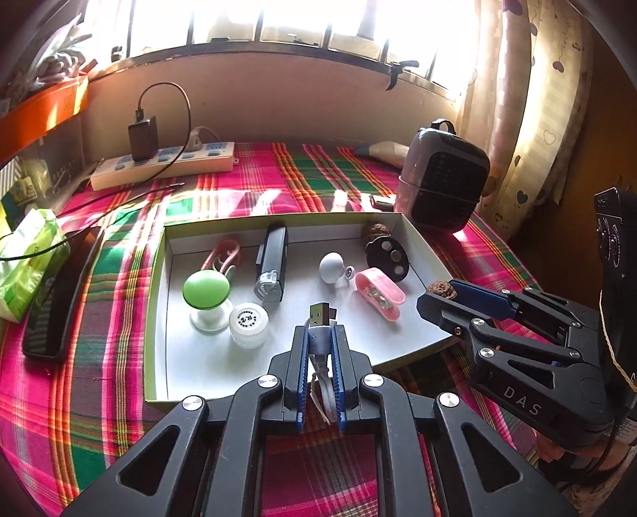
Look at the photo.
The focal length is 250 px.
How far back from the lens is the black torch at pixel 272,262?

18.5cm.

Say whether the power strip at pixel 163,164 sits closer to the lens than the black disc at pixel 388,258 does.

No.

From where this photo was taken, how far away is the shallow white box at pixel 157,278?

15.2cm.

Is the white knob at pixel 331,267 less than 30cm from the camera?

Yes.

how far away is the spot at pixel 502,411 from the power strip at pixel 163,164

51.0cm.

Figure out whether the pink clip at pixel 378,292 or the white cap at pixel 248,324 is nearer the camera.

The white cap.

